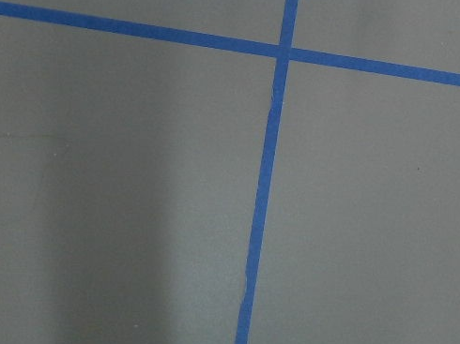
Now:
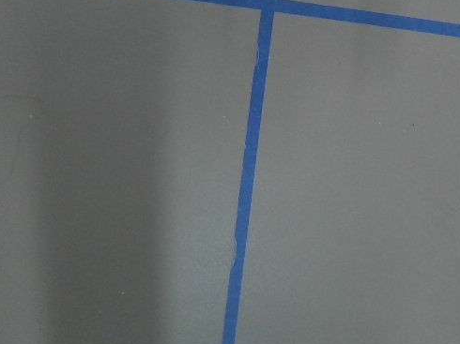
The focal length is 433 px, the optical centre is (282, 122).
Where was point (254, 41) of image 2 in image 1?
[269, 87]
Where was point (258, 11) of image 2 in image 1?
[274, 59]
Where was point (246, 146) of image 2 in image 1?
[258, 186]
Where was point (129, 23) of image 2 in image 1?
[151, 69]
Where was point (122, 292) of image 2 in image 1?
[135, 325]
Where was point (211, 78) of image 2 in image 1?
[227, 121]
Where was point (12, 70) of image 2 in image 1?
[39, 111]
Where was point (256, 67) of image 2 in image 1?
[270, 111]
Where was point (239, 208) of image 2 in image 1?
[250, 246]
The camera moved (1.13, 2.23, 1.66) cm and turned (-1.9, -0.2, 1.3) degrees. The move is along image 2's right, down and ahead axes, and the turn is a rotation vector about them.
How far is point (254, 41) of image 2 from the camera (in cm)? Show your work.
Match in image 1: (269, 87)
Lens distortion: small
Without the rotation = (269, 87) rotated by (1.9, 0.2, -1.3) degrees = (270, 73)
Parallax in y = 73 − 41 = 32 px
Pixels from centre = 73 − 122 = -49 px
Depth = (focal length × move down − pixels from centre × move ahead) / parallax = (433 × 2.23 − (-49) × 1.66) / 32 = (965.59 − (-81.34)) / 32 = 1046.93 / 32 = 32.7 cm
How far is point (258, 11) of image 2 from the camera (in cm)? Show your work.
Match in image 1: (274, 59)
Lens distortion: small
Without the rotation = (274, 59) rotated by (1.9, 0.2, -1.3) degrees = (274, 44)
Parallax in y = 44 − 11 = 33 px
Pixels from centre = 44 − 122 = -78 px
Depth = (focal length × move down − pixels from centre × move ahead) / parallax = (433 × 2.23 − (-78) × 1.66) / 33 = (965.59 − (-129.48)) / 33 = 1095.07 / 33 = 33.2 cm
